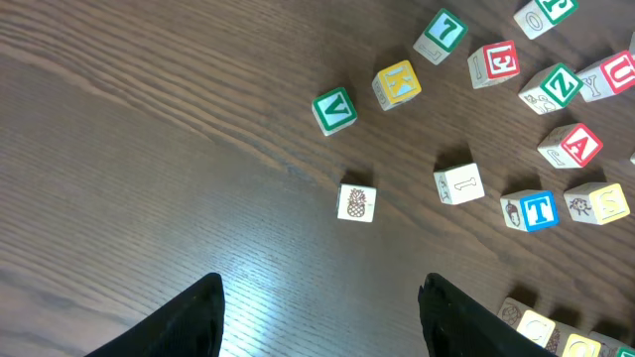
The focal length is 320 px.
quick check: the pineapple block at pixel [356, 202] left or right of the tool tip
right
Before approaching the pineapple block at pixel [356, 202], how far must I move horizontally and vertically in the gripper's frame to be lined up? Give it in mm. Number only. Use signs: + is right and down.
32, 67
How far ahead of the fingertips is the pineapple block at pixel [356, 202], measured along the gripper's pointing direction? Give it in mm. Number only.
168
